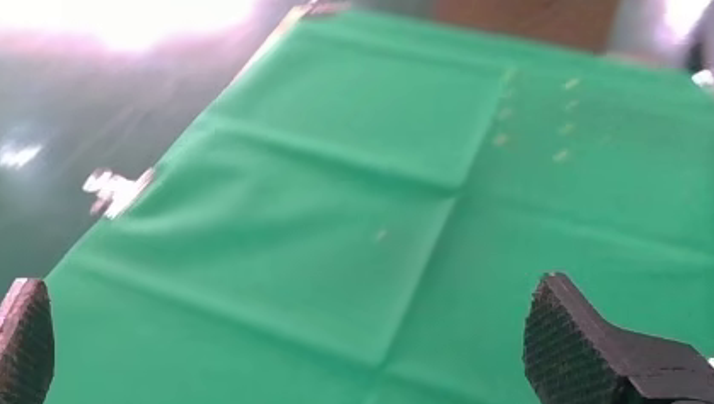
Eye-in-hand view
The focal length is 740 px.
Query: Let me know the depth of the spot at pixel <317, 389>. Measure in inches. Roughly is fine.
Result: 24 in.
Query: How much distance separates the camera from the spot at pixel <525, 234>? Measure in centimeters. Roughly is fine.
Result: 78 cm.
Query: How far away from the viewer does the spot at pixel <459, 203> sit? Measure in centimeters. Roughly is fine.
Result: 81 cm.
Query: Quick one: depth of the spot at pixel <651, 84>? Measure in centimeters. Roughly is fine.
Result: 102 cm.
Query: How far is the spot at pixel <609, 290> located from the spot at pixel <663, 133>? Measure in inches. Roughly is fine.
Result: 11 in.
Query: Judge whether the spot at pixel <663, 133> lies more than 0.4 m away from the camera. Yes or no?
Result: Yes.
